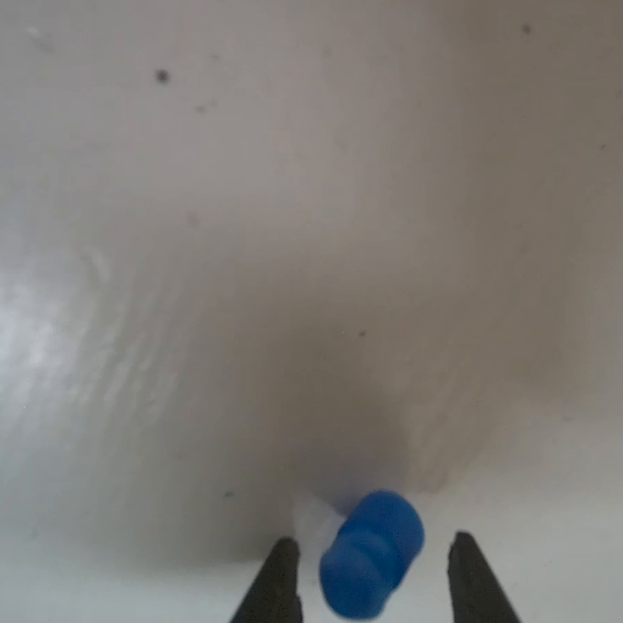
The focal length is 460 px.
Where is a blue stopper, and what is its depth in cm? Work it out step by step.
Position in the image: (366, 561)
Opposite edges: (334, 611), (405, 499)
Apparent size = √((405 − 334)² + (611 − 499)²) = 133 px
Actual size ≈ 2.7 cm
Distance from the camera = focal length × actual size / apparent size = 460 × 2.7 / 133 = 9.3 cm
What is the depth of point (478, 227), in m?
0.092
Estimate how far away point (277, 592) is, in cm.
7.9
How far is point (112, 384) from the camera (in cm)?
7.7
